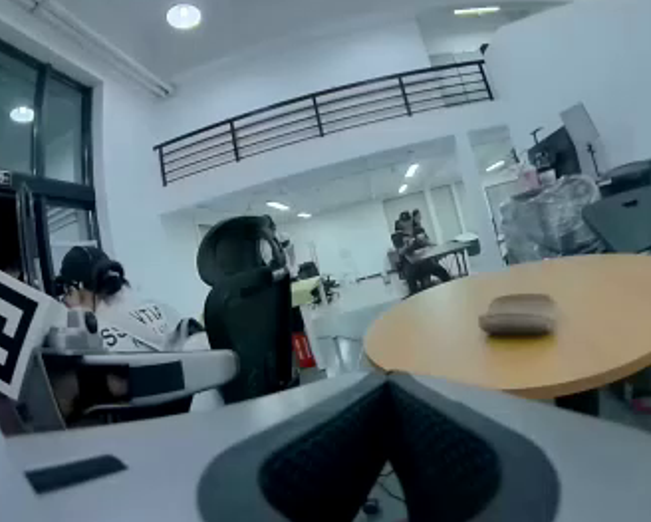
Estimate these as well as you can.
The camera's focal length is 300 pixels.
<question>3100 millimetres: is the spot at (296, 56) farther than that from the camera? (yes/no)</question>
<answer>Yes.</answer>
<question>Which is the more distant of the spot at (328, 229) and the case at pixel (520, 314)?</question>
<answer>The spot at (328, 229).</answer>
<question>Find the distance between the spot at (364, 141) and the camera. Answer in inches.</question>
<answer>179.7 inches.</answer>
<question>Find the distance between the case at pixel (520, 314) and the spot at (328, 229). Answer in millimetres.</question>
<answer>6993 millimetres.</answer>
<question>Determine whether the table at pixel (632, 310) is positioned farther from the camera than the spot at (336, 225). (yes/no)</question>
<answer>No.</answer>
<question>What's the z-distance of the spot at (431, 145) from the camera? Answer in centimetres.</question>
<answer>458.5 centimetres.</answer>
